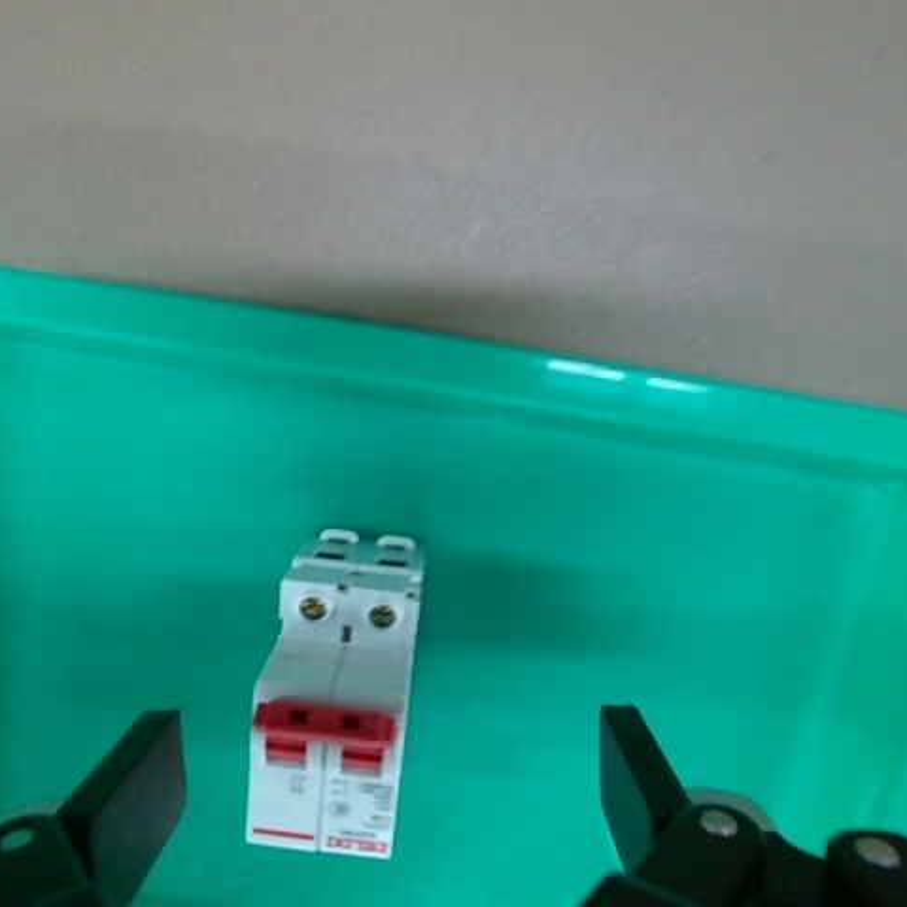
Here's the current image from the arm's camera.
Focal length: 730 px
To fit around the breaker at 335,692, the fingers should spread 4 cm.
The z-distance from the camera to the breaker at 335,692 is 17 cm.
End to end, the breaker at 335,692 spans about 9 cm.
